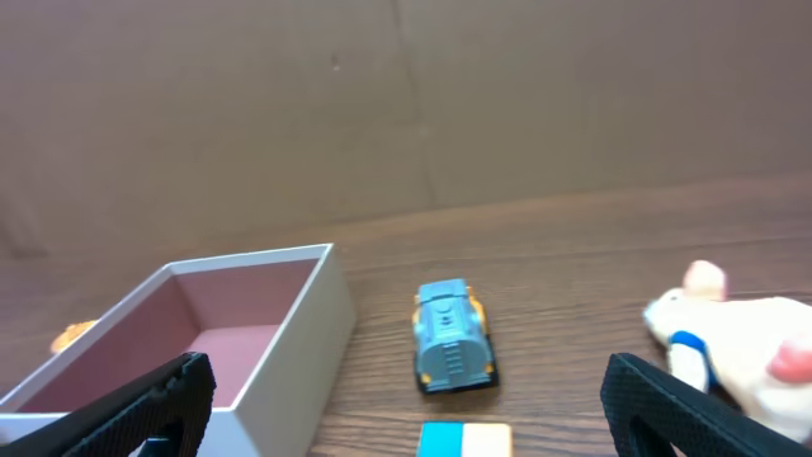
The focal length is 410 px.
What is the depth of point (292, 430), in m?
0.284
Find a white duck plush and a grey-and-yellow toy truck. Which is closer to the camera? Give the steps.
White duck plush: pixel (737, 342), depth: about 24.3 cm
Grey-and-yellow toy truck: pixel (454, 361), depth: about 28.6 cm
Compare the depths: 24.3 < 28.6
Closer: white duck plush
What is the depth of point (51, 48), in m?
0.625
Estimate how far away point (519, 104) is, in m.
0.546
